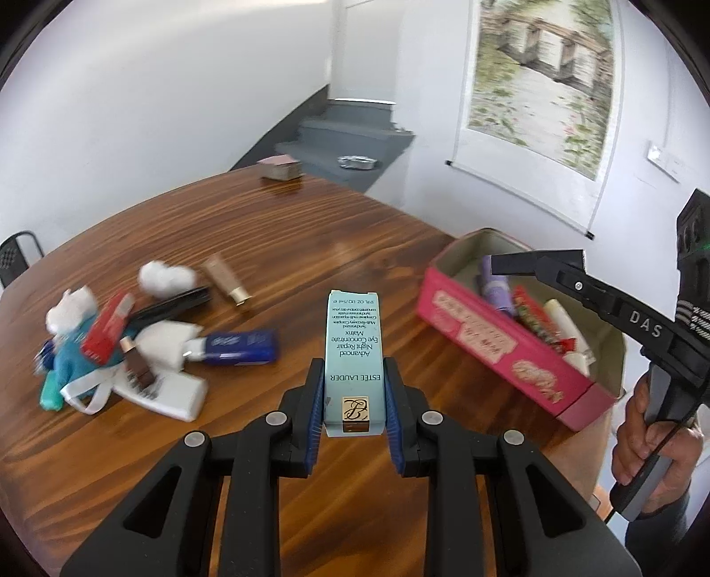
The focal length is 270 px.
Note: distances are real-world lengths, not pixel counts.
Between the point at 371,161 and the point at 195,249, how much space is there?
118.9cm

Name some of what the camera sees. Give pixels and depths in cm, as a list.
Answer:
- wooden table [310,248]: 38.1 cm
- pink box [496,341]: 22.3 cm
- pale blue carton [352,355]: 11.3 cm

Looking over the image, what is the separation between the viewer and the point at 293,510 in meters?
0.14

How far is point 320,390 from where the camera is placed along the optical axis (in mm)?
99

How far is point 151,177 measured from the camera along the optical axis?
130.1 cm

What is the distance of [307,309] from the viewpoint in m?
0.29

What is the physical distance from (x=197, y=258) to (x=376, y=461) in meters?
0.35

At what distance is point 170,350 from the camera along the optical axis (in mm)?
213

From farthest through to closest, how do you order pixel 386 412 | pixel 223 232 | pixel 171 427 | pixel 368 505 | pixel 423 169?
pixel 423 169 > pixel 223 232 > pixel 171 427 > pixel 368 505 > pixel 386 412

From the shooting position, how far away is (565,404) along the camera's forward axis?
0.587ft

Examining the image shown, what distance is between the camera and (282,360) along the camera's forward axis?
239 millimetres

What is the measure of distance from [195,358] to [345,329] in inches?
6.72

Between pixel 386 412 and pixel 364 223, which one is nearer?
pixel 386 412

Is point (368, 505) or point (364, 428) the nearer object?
point (364, 428)

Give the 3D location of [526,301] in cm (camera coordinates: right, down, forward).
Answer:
(20.8, 0.5, 27.5)

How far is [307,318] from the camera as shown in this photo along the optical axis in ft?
0.92

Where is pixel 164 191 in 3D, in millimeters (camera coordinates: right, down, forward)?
(-1244, -706, 1420)

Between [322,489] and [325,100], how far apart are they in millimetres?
2336
